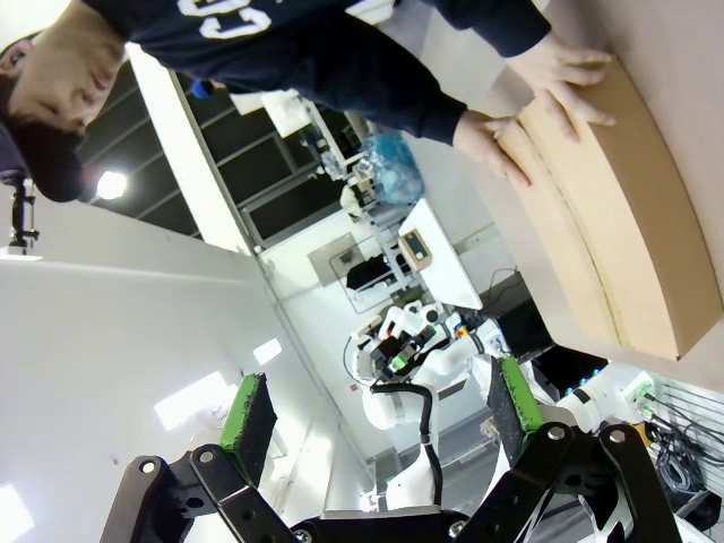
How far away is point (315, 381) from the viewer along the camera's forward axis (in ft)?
17.477

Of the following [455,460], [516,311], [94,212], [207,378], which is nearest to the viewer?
[516,311]

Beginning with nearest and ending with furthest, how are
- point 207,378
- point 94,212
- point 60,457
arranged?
point 60,457 → point 94,212 → point 207,378

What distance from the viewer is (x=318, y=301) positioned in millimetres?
5682

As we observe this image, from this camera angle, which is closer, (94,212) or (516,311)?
(516,311)

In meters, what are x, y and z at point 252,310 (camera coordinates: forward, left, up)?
(4.652, 1.266, -0.351)

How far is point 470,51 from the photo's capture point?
2.141 metres

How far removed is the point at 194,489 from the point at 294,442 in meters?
3.835

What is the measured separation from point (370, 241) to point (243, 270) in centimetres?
179.3

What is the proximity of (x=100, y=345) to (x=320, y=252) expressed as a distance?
3.992 m

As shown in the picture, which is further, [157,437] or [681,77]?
[157,437]

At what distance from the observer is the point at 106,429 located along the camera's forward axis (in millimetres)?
1591

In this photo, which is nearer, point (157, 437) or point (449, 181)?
point (157, 437)

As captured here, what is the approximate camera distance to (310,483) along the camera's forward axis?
11.071 ft

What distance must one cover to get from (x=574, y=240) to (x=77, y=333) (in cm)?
213.2

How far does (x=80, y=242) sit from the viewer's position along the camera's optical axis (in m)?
2.080

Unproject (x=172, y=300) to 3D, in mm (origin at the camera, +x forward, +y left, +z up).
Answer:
(2923, 1447, -154)

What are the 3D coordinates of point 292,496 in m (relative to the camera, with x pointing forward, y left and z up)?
(2.929, 0.553, -1.703)

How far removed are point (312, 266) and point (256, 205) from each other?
1182 millimetres

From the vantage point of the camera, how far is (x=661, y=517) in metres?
0.064

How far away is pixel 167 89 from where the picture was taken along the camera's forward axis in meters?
5.294

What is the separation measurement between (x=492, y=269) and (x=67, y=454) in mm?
2982

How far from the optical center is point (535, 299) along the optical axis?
1021 millimetres
